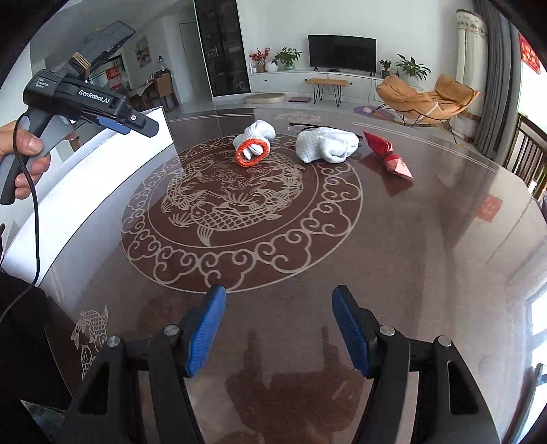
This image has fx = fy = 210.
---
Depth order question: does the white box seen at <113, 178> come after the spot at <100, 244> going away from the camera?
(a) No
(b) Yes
b

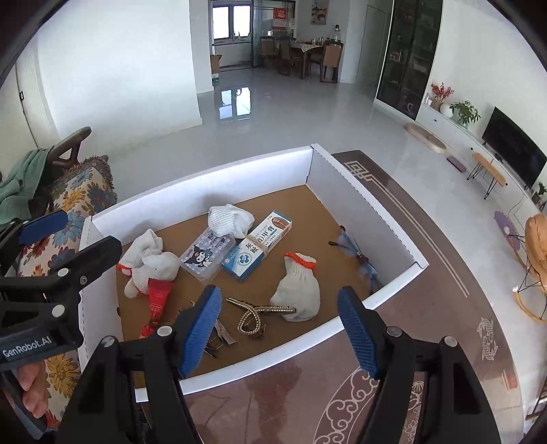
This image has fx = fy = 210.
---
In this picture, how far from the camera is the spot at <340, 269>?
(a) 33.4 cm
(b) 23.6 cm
a

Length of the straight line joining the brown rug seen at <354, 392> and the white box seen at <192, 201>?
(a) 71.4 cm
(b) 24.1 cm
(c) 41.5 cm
c

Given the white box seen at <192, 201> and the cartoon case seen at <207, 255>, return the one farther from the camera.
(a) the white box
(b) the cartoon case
a

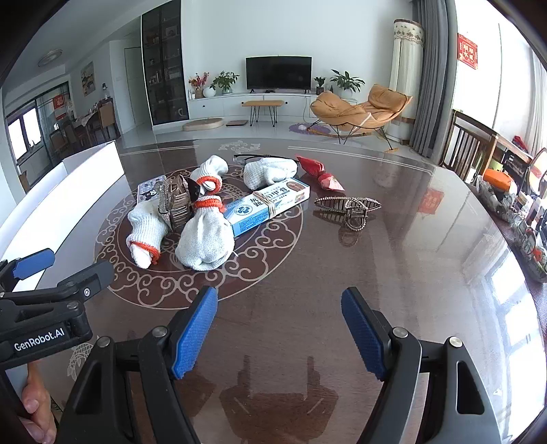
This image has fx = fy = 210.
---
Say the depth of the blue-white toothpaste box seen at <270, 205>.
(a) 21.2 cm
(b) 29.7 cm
b

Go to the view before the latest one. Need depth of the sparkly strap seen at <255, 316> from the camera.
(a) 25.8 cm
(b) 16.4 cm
a

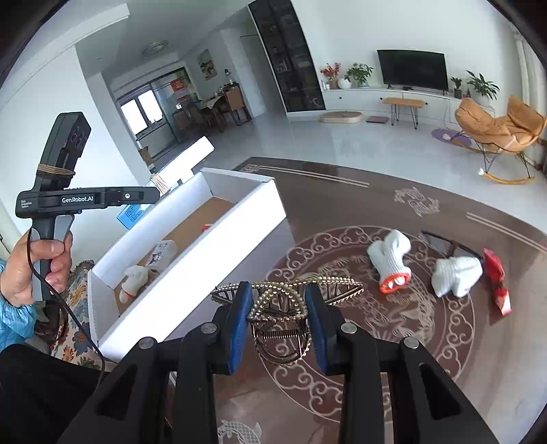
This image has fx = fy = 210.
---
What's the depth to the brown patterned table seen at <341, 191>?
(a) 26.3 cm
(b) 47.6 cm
b

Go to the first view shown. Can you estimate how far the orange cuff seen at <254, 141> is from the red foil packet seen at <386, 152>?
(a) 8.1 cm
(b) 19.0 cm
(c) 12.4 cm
b

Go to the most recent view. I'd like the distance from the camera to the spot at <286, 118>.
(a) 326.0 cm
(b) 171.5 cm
a

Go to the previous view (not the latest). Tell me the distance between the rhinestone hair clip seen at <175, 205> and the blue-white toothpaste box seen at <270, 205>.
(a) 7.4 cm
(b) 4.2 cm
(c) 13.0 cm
c

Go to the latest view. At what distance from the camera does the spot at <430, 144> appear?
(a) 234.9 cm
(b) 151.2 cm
b

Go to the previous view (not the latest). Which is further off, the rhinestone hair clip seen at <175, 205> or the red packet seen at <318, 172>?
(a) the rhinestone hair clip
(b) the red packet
b

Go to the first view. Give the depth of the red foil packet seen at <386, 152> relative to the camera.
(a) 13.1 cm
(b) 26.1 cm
b

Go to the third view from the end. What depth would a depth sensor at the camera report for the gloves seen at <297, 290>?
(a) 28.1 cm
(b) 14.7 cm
a

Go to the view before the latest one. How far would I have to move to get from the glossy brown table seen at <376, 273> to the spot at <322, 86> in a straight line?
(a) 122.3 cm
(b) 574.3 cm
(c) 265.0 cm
c

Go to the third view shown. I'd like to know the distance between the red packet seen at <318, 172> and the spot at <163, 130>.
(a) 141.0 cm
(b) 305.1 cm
b

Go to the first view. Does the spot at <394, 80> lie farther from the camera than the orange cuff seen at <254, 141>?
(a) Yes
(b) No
a

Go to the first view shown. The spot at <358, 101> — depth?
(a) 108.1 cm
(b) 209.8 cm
b

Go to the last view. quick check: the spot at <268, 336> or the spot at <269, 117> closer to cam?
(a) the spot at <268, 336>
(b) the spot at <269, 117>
a

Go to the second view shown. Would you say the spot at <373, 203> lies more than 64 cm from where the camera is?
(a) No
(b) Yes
a

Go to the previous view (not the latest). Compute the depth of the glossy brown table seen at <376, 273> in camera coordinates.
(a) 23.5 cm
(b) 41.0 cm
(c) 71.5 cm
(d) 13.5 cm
a

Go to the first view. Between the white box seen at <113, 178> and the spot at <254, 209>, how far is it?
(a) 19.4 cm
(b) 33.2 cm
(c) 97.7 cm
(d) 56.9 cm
b

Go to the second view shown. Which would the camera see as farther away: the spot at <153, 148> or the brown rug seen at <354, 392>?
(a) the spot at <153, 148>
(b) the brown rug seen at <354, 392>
a

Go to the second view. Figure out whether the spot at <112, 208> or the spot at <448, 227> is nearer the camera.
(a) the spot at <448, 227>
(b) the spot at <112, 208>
b

